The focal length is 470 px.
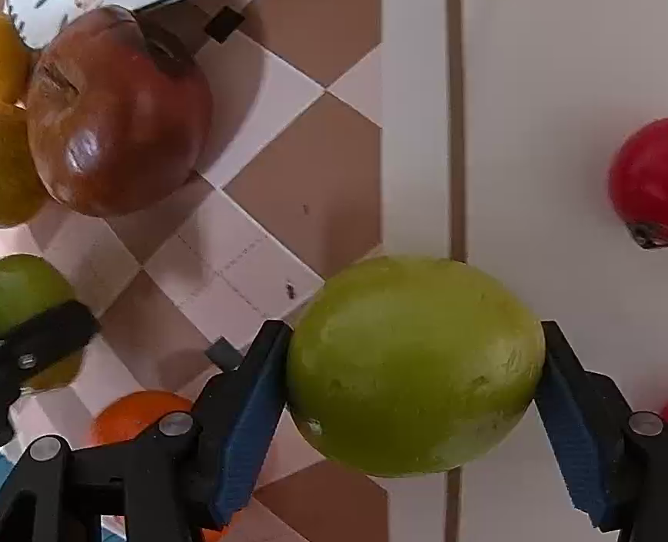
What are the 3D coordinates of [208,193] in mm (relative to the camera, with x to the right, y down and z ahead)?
(-45, -27, 165)

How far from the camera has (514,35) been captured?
0.378 feet

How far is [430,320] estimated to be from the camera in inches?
3.59

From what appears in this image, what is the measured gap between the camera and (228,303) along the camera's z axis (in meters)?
0.168

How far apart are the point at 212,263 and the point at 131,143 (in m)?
0.058

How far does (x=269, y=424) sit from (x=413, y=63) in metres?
0.105

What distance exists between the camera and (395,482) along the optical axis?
0.153 metres

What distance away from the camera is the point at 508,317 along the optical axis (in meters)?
0.092

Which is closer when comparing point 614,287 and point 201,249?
point 614,287

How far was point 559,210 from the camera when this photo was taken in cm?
11.8

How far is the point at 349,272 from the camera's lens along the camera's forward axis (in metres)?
0.108

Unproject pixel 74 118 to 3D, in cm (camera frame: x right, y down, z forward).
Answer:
(-7.6, -4.0, 11.6)

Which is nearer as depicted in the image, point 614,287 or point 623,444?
point 623,444

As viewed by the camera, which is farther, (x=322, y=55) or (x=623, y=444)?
(x=322, y=55)

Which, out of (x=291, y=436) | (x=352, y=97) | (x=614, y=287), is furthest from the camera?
(x=291, y=436)

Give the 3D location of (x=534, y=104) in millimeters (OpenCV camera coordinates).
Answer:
(55, -45, 116)

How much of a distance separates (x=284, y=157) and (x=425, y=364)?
0.089 meters

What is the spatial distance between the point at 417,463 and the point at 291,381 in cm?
3.2

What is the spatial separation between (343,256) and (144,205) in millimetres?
66

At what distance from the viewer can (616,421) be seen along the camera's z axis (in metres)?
0.071

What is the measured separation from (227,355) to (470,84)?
12.5cm

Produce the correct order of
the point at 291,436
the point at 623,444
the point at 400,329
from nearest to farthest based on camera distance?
the point at 623,444
the point at 400,329
the point at 291,436

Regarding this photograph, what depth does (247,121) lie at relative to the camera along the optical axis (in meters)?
0.155
